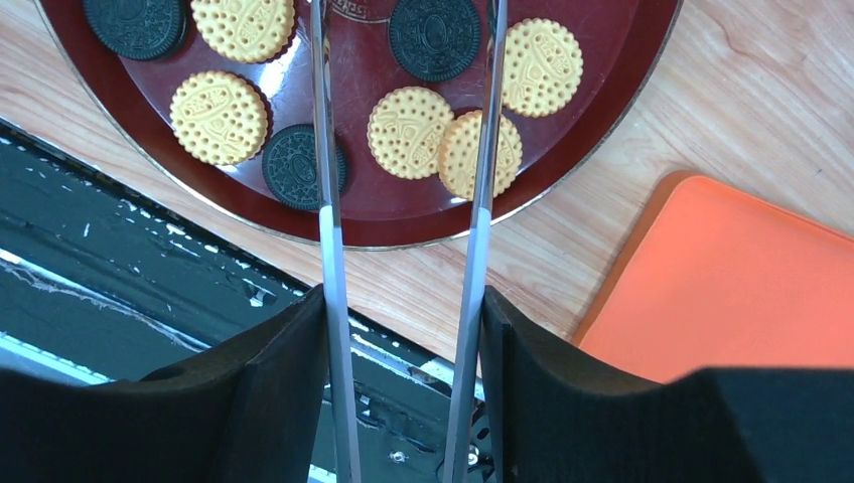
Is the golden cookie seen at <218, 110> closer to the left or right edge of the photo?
left

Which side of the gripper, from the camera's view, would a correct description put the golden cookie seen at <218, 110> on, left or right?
left

